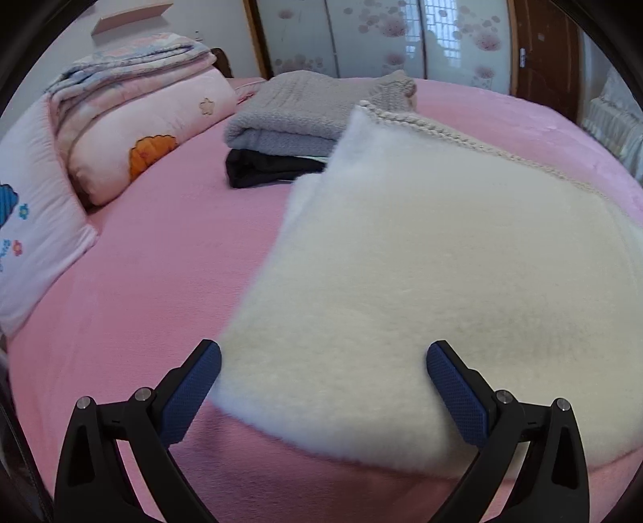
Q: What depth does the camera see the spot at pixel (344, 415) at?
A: 94 mm
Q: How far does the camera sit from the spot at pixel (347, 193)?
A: 186 mm
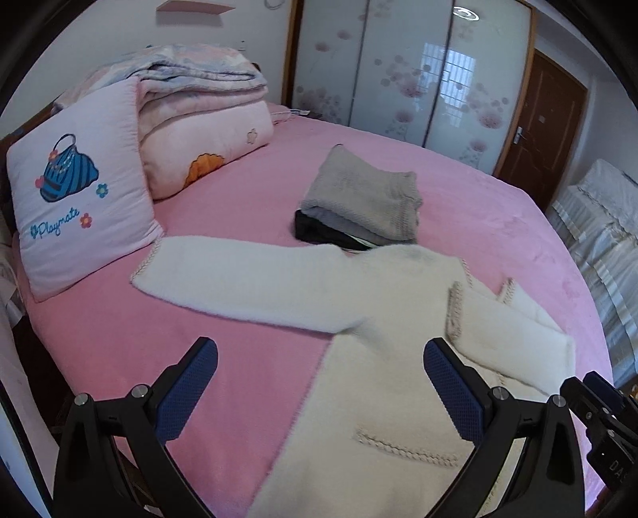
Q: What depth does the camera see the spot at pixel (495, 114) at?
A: 1333 mm
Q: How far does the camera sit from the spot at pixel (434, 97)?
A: 1494 mm
